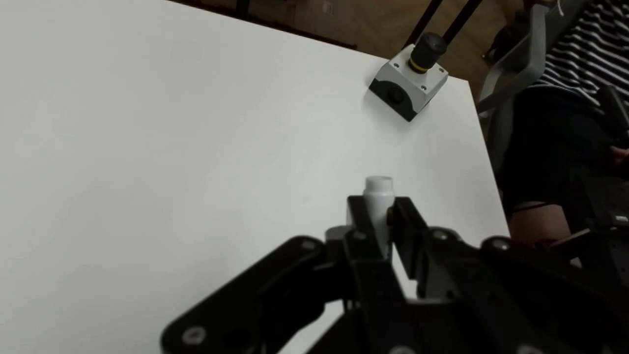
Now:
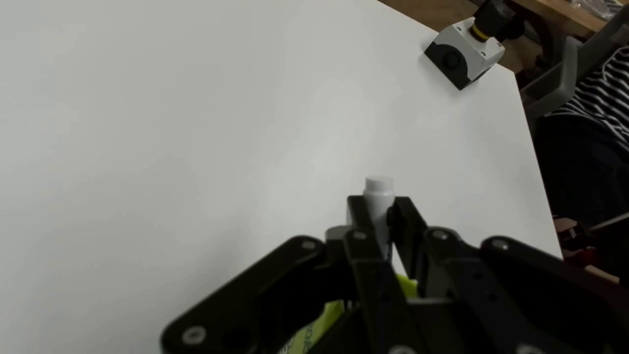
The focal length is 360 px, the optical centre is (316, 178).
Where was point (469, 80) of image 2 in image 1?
[415, 113]
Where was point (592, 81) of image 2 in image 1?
[564, 46]
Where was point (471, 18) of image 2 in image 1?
[410, 48]
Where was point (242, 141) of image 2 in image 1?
[186, 251]
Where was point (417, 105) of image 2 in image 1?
[363, 155]
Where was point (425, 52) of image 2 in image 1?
[370, 88]
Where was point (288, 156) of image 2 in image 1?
[233, 253]
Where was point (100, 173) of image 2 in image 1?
[52, 328]
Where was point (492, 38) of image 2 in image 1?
[431, 68]
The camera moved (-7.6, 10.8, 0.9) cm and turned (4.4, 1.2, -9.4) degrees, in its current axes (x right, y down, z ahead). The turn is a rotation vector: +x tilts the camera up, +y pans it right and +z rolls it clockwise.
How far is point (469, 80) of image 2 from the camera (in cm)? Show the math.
In image 1: (415, 113)
Lens distortion: small
Corrected for the turn = (415, 113) rotated by (-4.4, -1.2, 9.4) degrees = (413, 157)
Shift in y = 157 − 80 = 77 px
Pixels from centre = 157 − 178 = -21 px
Depth = (focal length × move down − pixels from centre × move ahead) ÷ shift = (360 × 10.8 − (-21) × 0.9) ÷ 77 = (3888 − (-18.9)) ÷ 77 = 3906.9 ÷ 77 = 50.7 cm
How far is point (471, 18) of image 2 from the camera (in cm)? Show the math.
In image 1: (410, 48)
Lens distortion: small
Corrected for the turn = (410, 48) rotated by (-4.4, -1.2, 9.4) degrees = (417, 95)
Shift in y = 95 − 18 = 77 px
Pixels from centre = 95 − 178 = -83 px
Depth = (focal length × move down − pixels from centre × move ahead) ÷ shift = (360 × 10.8 − (-83) × 0.9) ÷ 77 = (3888 − (-74.7)) ÷ 77 = 3962.7 ÷ 77 = 51.5 cm
